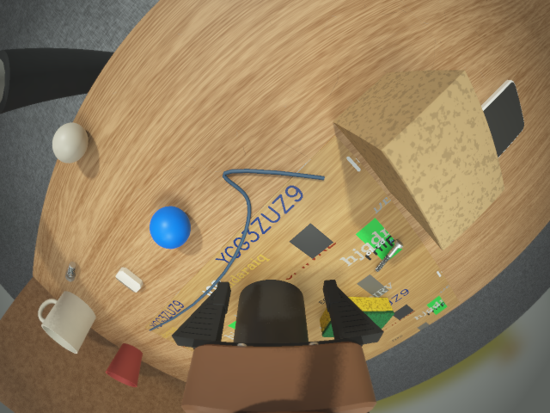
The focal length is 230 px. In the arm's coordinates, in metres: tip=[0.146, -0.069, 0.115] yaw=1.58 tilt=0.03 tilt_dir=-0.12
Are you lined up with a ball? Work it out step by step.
Ball: pixel (170, 227)
Spot straight below the gripper: (276, 221)
Error right in the picture ≈ -0.089 m
Error up in the picture ≈ 0.016 m, after correcting for the viewing angle (in raw pixels, the point is below the landing spot)
Picture right, in the arm's axes = (cos(yaw), sin(yaw)) = (cos(1.58), sin(1.58)) = (-0.009, 1.000)
Picture up, in the arm's axes = (-sin(yaw), cos(yaw)) = (-1.000, -0.009)
Move = error right × picture right + error up × picture up = -0.089 × (-0.009, 1.000) + 0.016 × (-1.000, -0.009) = (-0.015, -0.089) m
New position = tip + move = (0.146, -0.069) + (-0.015, -0.089) = (0.131, -0.158) m
Length of the move = √((-0.015)² + (-0.089)²) = 0.090 m
Lined up (within 0.02 m)? 0.090 ≥ 0.02, so no
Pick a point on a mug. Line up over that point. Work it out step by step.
Mug: pixel (271, 313)
Spot straight below the gripper: (276, 221)
Error right in the picture ≈ -0.006 m
Error up in the picture ≈ -0.079 m
Picture right, in the arm's axes = (cos(yaw), sin(yaw)) = (cos(1.58), sin(1.58)) = (-0.009, 1.000)
Picture up, in the arm's axes = (-sin(yaw), cos(yaw)) = (-1.000, -0.009)
Move = error right × picture right + error up × picture up = -0.006 × (-0.009, 1.000) + (-0.079) × (-1.000, -0.009) = (0.079, -0.005) m
New position = tip + move = (0.146, -0.069) + (0.079, -0.005) = (0.225, -0.074) m
Length of the move = √(0.079² + (-0.005)²) = 0.079 m
Lined up already (within 0.02 m)? 0.079 ≥ 0.02, so no
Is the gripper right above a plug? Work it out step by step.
Plug: pixel (129, 280)
Spot straight below the gripper: (276, 221)
Error right in the picture ≈ -0.195 m
Error up in the picture ≈ -0.085 m
Picture right, in the arm's axes = (cos(yaw), sin(yaw)) = (cos(1.58), sin(1.58)) = (-0.009, 1.000)
Picture up, in the arm's axes = (-sin(yaw), cos(yaw)) = (-1.000, -0.009)
Move = error right × picture right + error up × picture up = -0.195 × (-0.009, 1.000) + (-0.085) × (-1.000, -0.009) = (0.087, -0.194) m
New position = tip + move = (0.146, -0.069) + (0.087, -0.194) = (0.233, -0.263) m
Length of the move = √(0.087² + (-0.194)²) = 0.213 m
Lined up (within 0.02 m)? 0.213 ≥ 0.02, so no
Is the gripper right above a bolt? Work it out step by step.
Bolt: pixel (389, 254)
Spot straight below the gripper: (276, 221)
Error right in the picture ≈ 0.126 m
Error up in the picture ≈ -0.043 m
Picture right, in the arm's axes = (cos(yaw), sin(yaw)) = (cos(1.58), sin(1.58)) = (-0.009, 1.000)
Picture up, in the arm's axes = (-sin(yaw), cos(yaw)) = (-1.000, -0.009)
Move = error right × picture right + error up × picture up = 0.126 × (-0.009, 1.000) + (-0.043) × (-1.000, -0.009) = (0.042, 0.126) m
New position = tip + move = (0.146, -0.069) + (0.042, 0.126) = (0.188, 0.057) m
Length of the move = √(0.042² + 0.126²) = 0.133 m
Lined up (within 0.02 m)? 0.133 ≥ 0.02, so no
